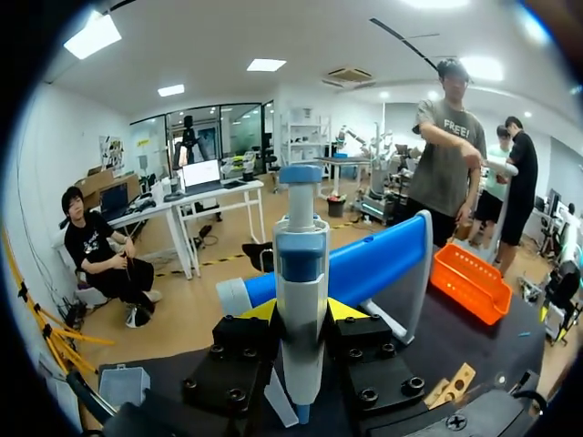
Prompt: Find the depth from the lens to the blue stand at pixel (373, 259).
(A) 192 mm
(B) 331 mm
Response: A

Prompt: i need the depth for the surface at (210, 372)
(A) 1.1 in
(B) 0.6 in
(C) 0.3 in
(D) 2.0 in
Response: D

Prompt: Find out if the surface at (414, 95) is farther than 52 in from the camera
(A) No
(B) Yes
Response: B

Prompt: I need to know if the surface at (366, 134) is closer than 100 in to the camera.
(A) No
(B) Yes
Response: A

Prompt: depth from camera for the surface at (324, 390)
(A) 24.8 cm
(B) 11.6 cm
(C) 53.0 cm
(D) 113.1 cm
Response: A

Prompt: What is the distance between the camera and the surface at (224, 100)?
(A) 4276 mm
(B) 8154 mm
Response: A

